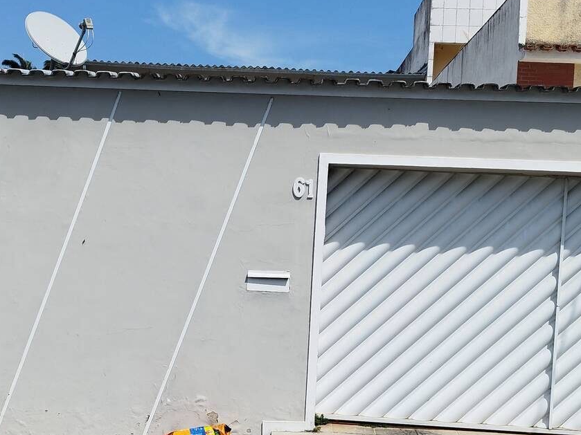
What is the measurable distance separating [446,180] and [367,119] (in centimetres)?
94

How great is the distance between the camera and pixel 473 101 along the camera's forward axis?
25.5 ft

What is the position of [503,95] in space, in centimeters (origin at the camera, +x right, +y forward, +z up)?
(185, 773, 106)

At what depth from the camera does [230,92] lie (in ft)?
25.4

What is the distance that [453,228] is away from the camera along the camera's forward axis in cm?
802

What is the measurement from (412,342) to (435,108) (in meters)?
2.13

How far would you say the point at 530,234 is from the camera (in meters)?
8.02

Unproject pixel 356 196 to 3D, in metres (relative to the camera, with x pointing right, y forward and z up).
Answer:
(0.60, 7.99, 0.18)

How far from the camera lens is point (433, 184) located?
803cm

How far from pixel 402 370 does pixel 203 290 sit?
1991 mm

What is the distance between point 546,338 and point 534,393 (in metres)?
0.52

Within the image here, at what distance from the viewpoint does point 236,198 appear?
773 centimetres

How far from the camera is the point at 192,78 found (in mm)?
7717

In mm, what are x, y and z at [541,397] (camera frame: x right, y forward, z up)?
(2305, 7959, -1662)

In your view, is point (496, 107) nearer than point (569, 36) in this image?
Yes

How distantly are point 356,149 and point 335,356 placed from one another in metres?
1.90

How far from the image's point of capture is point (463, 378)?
796cm

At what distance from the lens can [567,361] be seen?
26.1 ft

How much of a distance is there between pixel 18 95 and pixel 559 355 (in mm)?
5464
